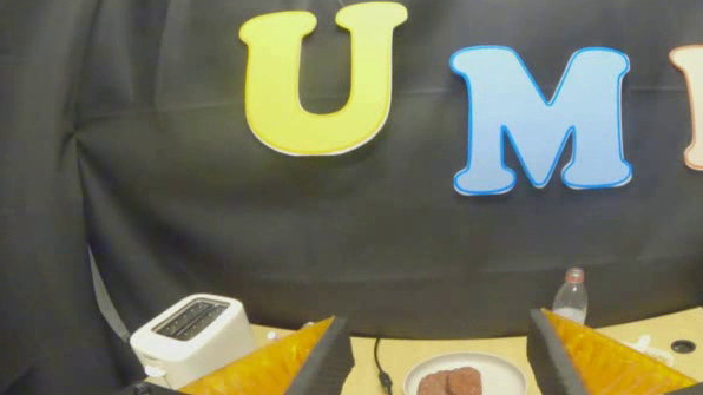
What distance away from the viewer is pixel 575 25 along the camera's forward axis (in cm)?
59.5

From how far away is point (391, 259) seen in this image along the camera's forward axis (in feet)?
2.471

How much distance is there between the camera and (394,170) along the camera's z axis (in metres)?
0.715

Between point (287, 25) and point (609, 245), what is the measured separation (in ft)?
2.824

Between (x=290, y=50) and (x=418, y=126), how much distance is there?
12.69 inches

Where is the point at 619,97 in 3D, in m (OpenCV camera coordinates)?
(0.532, -0.220, 0.590)

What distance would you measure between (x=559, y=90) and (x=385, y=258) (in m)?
0.519

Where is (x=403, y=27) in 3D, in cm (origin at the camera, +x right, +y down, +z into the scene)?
(9.3, -38.1, 67.2)

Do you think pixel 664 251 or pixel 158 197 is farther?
pixel 158 197

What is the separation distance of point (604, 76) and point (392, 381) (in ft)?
2.581

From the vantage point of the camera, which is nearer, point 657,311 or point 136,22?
point 657,311

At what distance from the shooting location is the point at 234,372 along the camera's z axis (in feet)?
0.365

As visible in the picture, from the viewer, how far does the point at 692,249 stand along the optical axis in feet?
1.887

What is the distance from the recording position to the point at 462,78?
659mm

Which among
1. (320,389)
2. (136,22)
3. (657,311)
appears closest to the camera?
(320,389)

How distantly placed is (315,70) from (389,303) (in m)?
0.570

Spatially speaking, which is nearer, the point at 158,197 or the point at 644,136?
the point at 644,136

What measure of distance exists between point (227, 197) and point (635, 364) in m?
0.789

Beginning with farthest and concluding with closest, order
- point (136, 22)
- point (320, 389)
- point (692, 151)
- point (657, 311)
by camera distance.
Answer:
1. point (136, 22)
2. point (657, 311)
3. point (692, 151)
4. point (320, 389)

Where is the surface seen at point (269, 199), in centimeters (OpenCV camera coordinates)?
(-17.0, 0.8, 76.9)

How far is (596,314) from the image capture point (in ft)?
2.167

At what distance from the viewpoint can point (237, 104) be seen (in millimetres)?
750

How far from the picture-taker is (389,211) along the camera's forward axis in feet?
2.405
